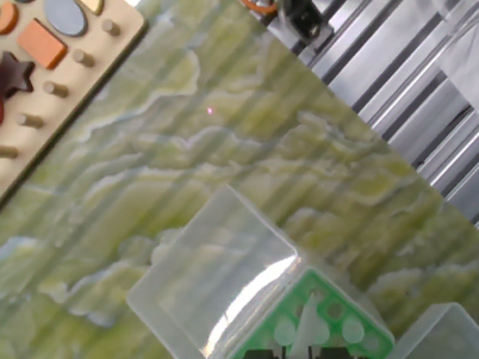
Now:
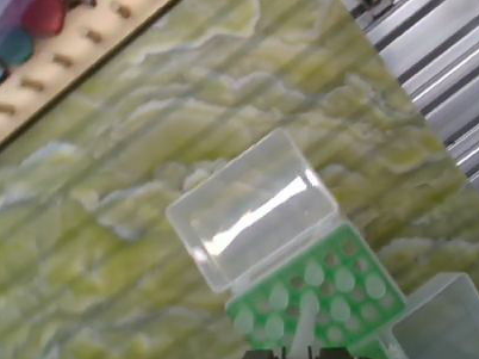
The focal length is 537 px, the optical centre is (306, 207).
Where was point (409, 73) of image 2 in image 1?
[363, 100]
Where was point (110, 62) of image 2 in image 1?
[56, 145]
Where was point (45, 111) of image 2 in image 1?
[0, 207]
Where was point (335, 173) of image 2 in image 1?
[305, 217]
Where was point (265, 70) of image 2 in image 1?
[215, 125]
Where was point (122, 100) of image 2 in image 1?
[74, 183]
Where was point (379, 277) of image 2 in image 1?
[358, 320]
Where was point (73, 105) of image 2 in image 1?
[26, 196]
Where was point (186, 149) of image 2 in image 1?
[148, 220]
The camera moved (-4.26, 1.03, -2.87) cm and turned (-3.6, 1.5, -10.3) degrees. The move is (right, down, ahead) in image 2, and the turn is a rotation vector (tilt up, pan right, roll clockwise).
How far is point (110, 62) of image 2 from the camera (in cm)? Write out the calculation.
Same point in image 1: (56, 145)
Lens distortion: small
With the camera's turn undone = (56, 145) rotated by (3.6, -1.5, 10.3) degrees = (54, 63)
Disparity in x = 54 − 110 = -56 px
Pixels from centre = 54 − 306 = -252 px
Depth = (focal length × move right − pixels from centre × move ahead) ÷ disparity = (537 × (-4.26) − (-252) × (-2.87)) ÷ (-56) = (-2287.62 − 723.24) ÷ (-56) = -3010.86 ÷ (-56) = 53.8 cm
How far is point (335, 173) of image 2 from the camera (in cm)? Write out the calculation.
Same point in image 1: (305, 217)
Lens distortion: small
With the camera's turn undone = (305, 217) rotated by (3.6, -1.5, 10.3) degrees = (292, 182)
Disparity in x = 292 − 335 = -43 px
Pixels from centre = 292 − 306 = -14 px
Depth = (focal length × move right − pixels from centre × move ahead) ÷ disparity = (537 × (-4.26) − (-14) × (-2.87)) ÷ (-43) = (-2287.62 − 40.18) ÷ (-43) = -2327.8 ÷ (-43) = 54.1 cm
